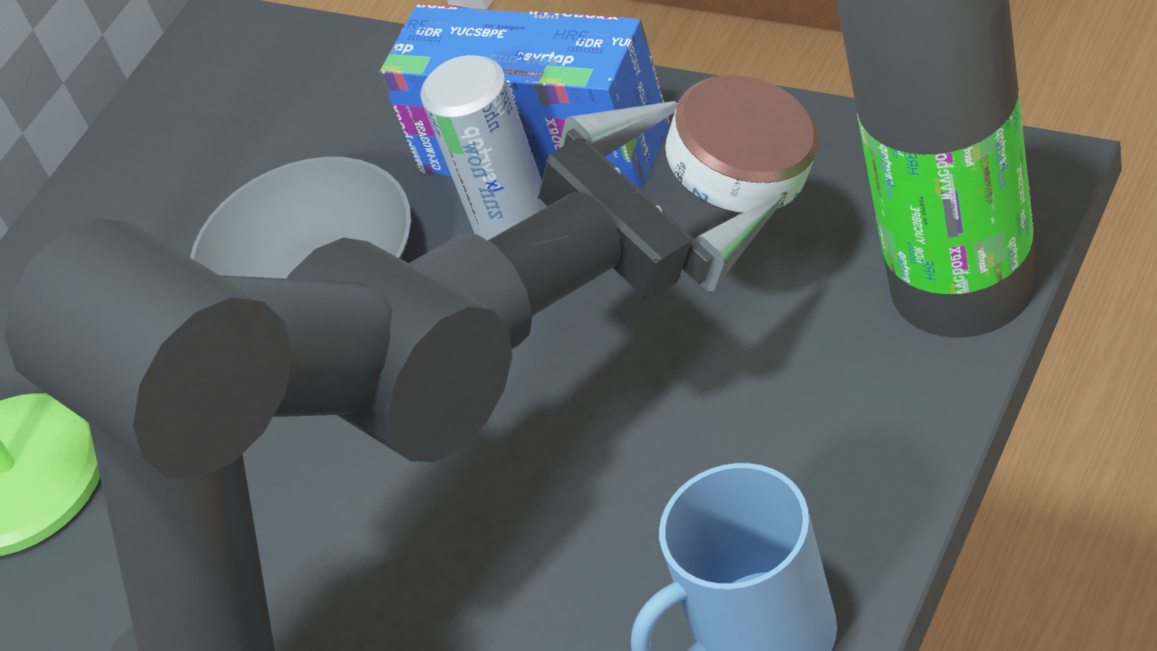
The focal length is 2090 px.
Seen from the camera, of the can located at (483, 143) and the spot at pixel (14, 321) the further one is the can located at (483, 143).
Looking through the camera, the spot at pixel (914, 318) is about 124 cm away.
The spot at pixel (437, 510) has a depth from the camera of 124 cm.
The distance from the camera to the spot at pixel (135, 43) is 158 cm.
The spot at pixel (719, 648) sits 109 cm from the camera.
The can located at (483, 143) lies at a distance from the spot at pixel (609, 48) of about 11 cm.
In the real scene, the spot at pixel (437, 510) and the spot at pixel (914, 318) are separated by 30 cm, point to point.
